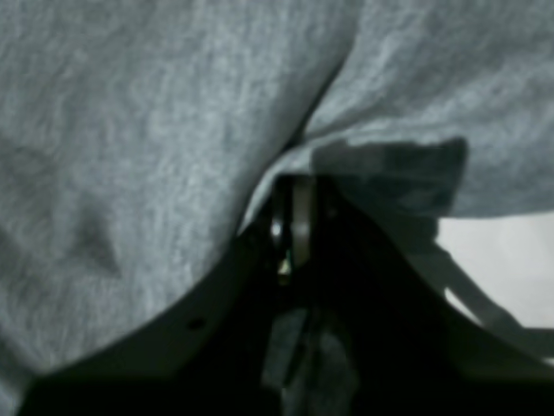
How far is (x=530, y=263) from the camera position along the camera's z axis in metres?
0.088

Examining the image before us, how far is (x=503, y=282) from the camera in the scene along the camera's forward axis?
0.092m

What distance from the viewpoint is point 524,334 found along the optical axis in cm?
9.5

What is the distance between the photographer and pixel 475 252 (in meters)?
0.090

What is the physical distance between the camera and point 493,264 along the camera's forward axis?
0.091 m

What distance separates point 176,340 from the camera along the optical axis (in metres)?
0.055

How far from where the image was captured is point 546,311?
9.1cm

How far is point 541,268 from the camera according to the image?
0.088 meters

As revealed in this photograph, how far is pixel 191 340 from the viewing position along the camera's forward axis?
0.055 m
